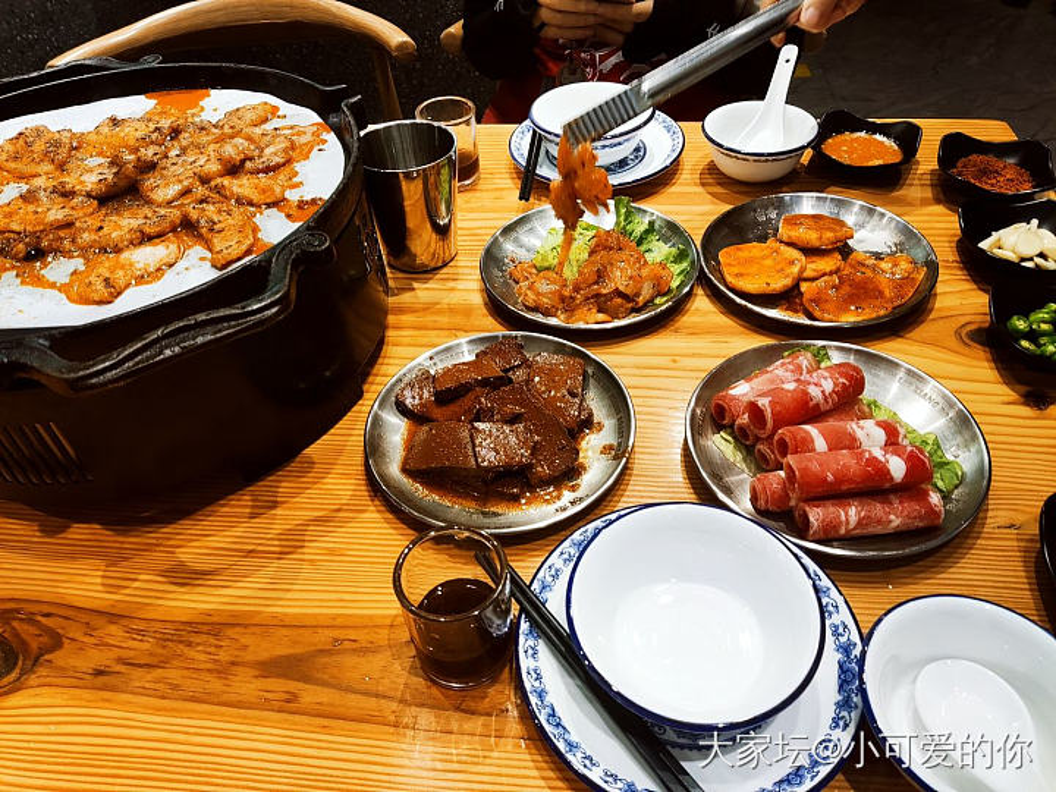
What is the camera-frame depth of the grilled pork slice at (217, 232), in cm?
53.3
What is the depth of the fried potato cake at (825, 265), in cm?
66.1
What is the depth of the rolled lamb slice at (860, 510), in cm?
47.5
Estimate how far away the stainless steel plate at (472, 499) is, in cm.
53.7
